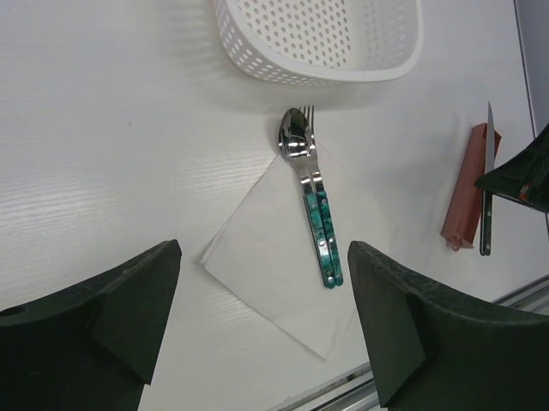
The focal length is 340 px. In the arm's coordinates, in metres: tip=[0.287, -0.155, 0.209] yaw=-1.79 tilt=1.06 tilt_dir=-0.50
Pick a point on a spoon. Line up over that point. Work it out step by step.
Spoon: pixel (294, 142)
Spot straight below the gripper: (181, 246)
Error right in the image ≈ 0.116 m
Error up in the image ≈ 0.113 m
Image right, in the arm's axes = (cos(yaw), sin(yaw)) = (cos(-1.79), sin(-1.79)) = (-0.217, -0.976)
Image up, in the arm's axes = (-sin(yaw), cos(yaw)) = (0.976, -0.217)
Move = error right × image right + error up × image up = 0.116 × (-0.217, -0.976) + 0.113 × (0.976, -0.217) = (0.085, -0.138) m
Target = tip + move = (0.287, -0.155) + (0.085, -0.138) = (0.372, -0.293) m
Length of the move = √(0.085² + (-0.138)²) = 0.162 m
Lined up before the move (within 0.02 m)? 0.162 ≥ 0.02, so no
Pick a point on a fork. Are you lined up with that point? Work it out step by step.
Fork: pixel (309, 112)
Spot straight below the gripper: (181, 246)
Error right in the image ≈ 0.146 m
Error up in the image ≈ 0.159 m
Image right, in the arm's axes = (cos(yaw), sin(yaw)) = (cos(-1.79), sin(-1.79)) = (-0.217, -0.976)
Image up, in the arm's axes = (-sin(yaw), cos(yaw)) = (0.976, -0.217)
Move = error right × image right + error up × image up = 0.146 × (-0.217, -0.976) + 0.159 × (0.976, -0.217) = (0.124, -0.177) m
Target = tip + move = (0.287, -0.155) + (0.124, -0.177) = (0.411, -0.332) m
Length of the move = √(0.124² + (-0.177)²) = 0.216 m
Lined up (within 0.02 m)? 0.216 ≥ 0.02, so no
